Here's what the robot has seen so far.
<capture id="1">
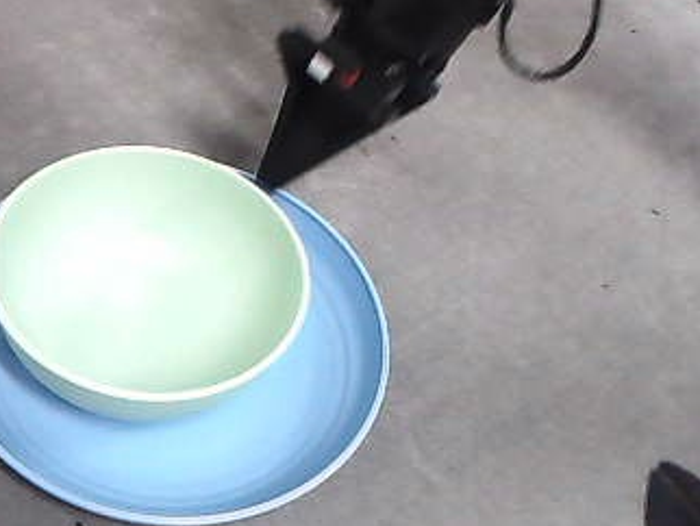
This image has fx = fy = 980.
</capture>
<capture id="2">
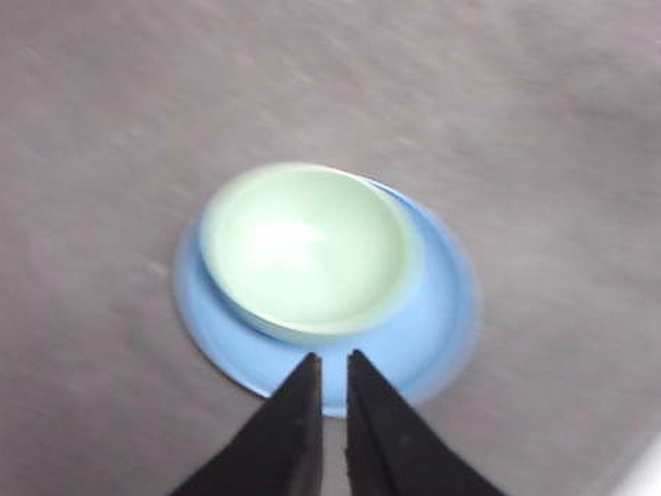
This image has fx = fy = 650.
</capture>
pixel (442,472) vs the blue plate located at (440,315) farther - the blue plate located at (440,315)
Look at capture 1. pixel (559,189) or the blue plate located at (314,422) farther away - pixel (559,189)
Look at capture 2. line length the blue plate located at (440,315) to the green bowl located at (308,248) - 4.3 inches
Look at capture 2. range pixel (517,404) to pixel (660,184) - 11.1 inches
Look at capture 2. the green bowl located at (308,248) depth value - 19.3 inches
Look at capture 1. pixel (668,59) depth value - 28.3 inches
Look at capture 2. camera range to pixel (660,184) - 23.0 inches
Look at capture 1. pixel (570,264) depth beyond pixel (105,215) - 3.6 inches
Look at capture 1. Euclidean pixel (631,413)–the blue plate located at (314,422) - 6.6 inches
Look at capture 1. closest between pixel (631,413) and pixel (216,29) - pixel (631,413)
